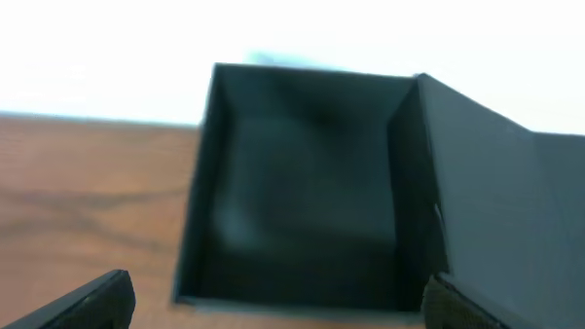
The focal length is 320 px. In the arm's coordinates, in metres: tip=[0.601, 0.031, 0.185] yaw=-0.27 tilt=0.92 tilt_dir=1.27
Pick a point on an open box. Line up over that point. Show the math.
Open box: pixel (302, 195)
Going straight down, the gripper lands at: (263, 316)
Offset right in the image: about 0.036 m
Offset up in the image: about 0.111 m
Image right, in the arm's axes = (cos(yaw), sin(yaw)) = (cos(-0.27), sin(-0.27)) = (0.964, -0.267)
Image up, in the arm's axes = (-sin(yaw), cos(yaw)) = (0.267, 0.964)
Move = offset right * image right + offset up * image up = 0.036 * (0.964, -0.267) + 0.111 * (0.267, 0.964) = (0.064, 0.097) m
Target = tip + move = (0.601, 0.031) + (0.064, 0.097) = (0.665, 0.128) m
Distance to move = sqrt(0.064^2 + 0.097^2) = 0.116 m
Already lined up (within 0.02 m)? 0.116 >= 0.02, so no
